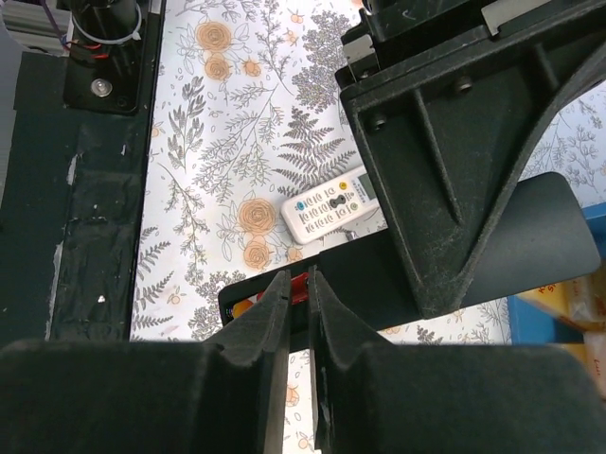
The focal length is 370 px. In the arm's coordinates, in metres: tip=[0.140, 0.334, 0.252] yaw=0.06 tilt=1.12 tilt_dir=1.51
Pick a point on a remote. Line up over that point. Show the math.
Remote: pixel (346, 198)
Where the gripper would land: (298, 279)
Error right in the image ≈ 0.098 m
Error up in the image ≈ 0.110 m
Image right, in the arm's axes = (cos(yaw), sin(yaw)) = (cos(0.06), sin(0.06)) = (0.998, 0.060)
Image up, in the arm's axes = (-sin(yaw), cos(yaw)) = (-0.060, 0.998)
Move = error right * image right + error up * image up = 0.098 * (0.998, 0.060) + 0.110 * (-0.060, 0.998) = (0.091, 0.116) m
New position = tip + move = (0.140, 0.334) + (0.091, 0.116) = (0.231, 0.450) m
Distance to move = sqrt(0.091^2 + 0.116^2) = 0.147 m
Lined up before the move (within 0.02 m)? 0.147 >= 0.02, so no
